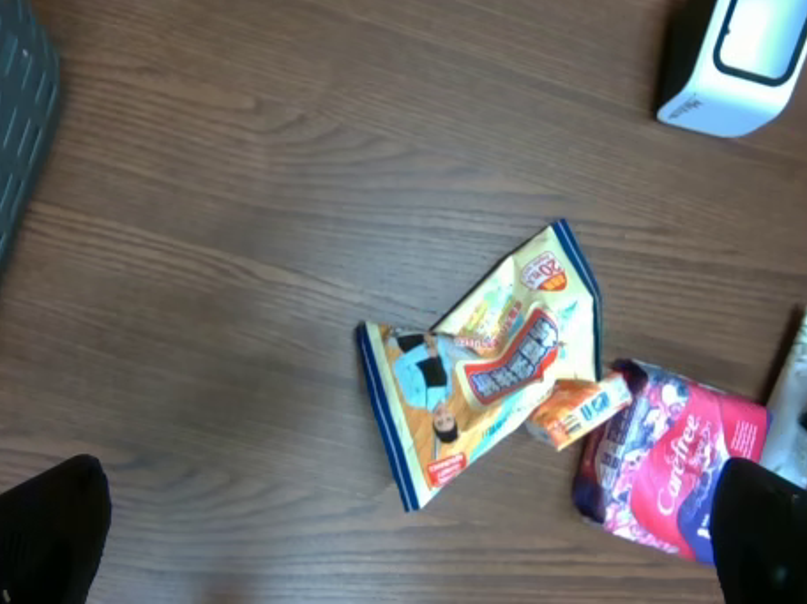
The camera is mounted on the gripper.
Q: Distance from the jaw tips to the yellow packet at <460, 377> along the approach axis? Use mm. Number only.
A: 277
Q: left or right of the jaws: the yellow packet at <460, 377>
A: right
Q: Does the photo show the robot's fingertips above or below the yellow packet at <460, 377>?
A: below
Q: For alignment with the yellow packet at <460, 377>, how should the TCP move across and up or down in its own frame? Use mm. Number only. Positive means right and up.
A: [42, -170]
